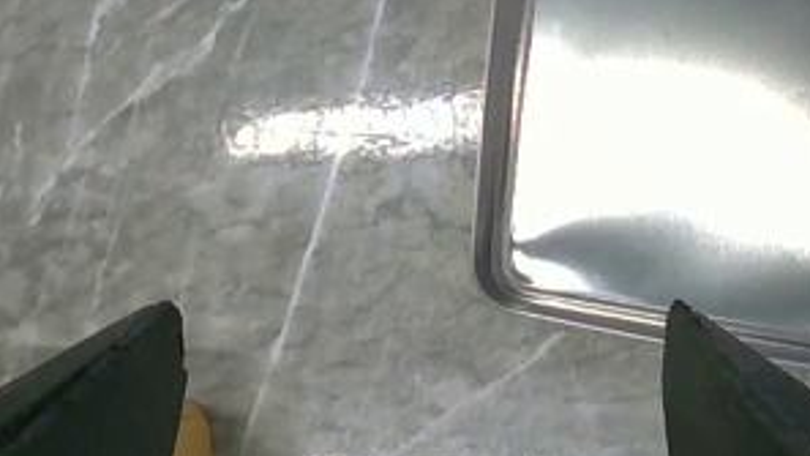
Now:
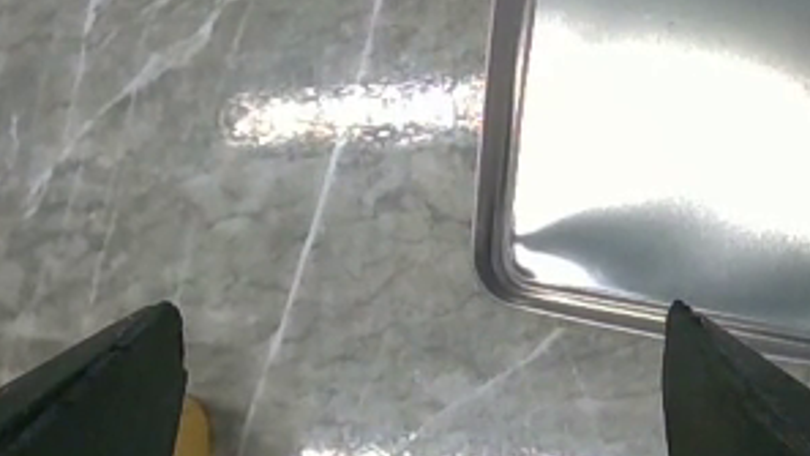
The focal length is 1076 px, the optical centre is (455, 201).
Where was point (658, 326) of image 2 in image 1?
[656, 330]
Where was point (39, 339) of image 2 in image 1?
[42, 346]
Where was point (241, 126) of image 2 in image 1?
[243, 135]
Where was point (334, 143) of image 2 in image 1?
[335, 151]
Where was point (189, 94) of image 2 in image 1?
[192, 103]
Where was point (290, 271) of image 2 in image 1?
[291, 278]
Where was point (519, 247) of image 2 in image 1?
[518, 253]
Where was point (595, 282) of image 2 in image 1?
[593, 288]
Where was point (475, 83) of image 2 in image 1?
[474, 91]
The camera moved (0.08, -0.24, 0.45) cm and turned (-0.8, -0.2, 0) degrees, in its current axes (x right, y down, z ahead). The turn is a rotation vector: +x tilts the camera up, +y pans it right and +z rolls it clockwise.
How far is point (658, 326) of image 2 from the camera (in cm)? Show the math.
Same point in image 1: (656, 330)
Lens distortion: small
Corrected for the turn = (656, 330) rotated by (0.8, 0.2, 0) degrees = (660, 315)
Shift in y = 315 - 326 = -11 px
Pixels from centre = 315 - 201 = 114 px
Depth = (focal length * move down - pixels from centre * move ahead) / shift = (1076 * (-0.24) - 114 * 0.45) / (-11) = (-258.24 - 51.3) / (-11) = -309.54 / (-11) = 28.1 cm
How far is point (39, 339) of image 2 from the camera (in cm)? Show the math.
Same point in image 1: (42, 346)
Lens distortion: small
Corrected for the turn = (42, 346) rotated by (0.8, 0.2, 0) degrees = (47, 331)
Shift in x = 47 - 39 = 8 px, too small to triangulate
Depth by eye: about 37.8 cm
